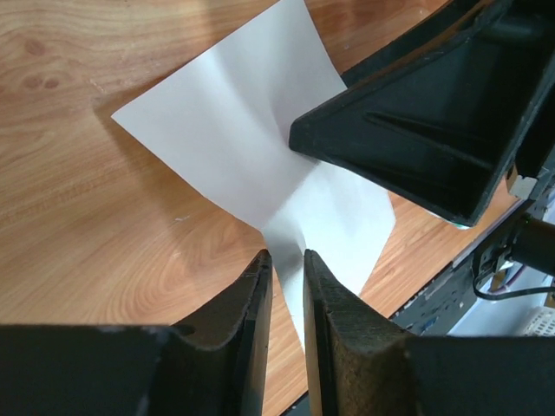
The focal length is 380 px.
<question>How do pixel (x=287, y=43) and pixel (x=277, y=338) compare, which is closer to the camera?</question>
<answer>Pixel (x=287, y=43).</answer>
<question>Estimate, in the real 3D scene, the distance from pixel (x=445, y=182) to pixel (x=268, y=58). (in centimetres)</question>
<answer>~9.6 cm.</answer>
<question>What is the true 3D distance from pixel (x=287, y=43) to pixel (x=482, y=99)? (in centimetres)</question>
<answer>~9.4 cm.</answer>
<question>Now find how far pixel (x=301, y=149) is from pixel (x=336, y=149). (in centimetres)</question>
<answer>~1.6 cm.</answer>
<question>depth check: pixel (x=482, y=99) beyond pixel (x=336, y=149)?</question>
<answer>Nope.</answer>
